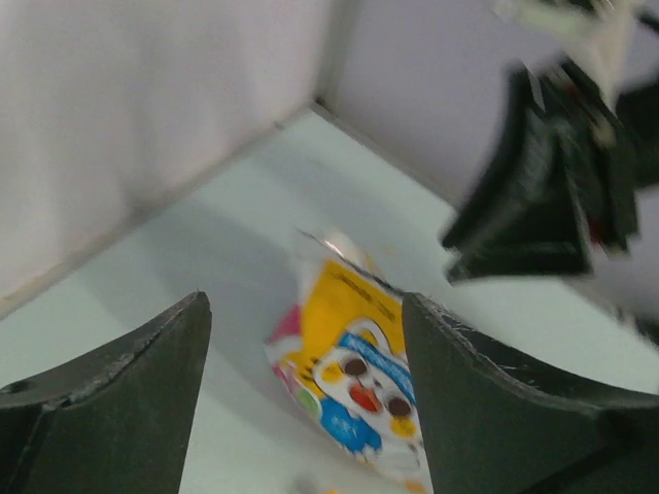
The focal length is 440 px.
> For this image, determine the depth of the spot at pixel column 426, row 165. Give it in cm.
84.0 centimetres.
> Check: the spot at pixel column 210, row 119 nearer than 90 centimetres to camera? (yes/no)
Yes.
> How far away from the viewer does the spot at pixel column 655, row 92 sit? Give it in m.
0.222 metres.
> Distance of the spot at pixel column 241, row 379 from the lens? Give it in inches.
20.9 inches.
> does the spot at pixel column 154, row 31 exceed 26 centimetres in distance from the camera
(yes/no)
Yes.
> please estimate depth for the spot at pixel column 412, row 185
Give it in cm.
77.4 centimetres.
